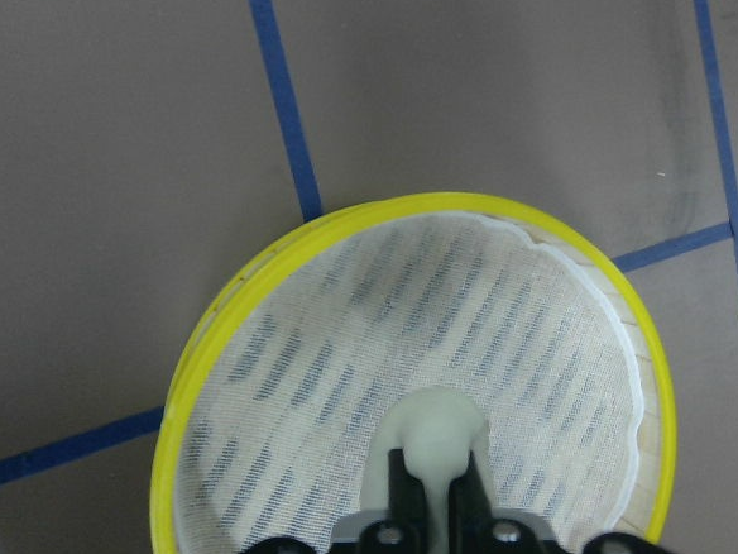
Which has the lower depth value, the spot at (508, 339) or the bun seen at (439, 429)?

The bun seen at (439, 429).

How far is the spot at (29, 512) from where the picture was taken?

About 0.238 m.

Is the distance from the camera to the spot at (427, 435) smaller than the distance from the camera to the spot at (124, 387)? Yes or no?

Yes.

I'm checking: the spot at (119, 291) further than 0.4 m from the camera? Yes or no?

No.

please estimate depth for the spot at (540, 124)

About 0.284 m.

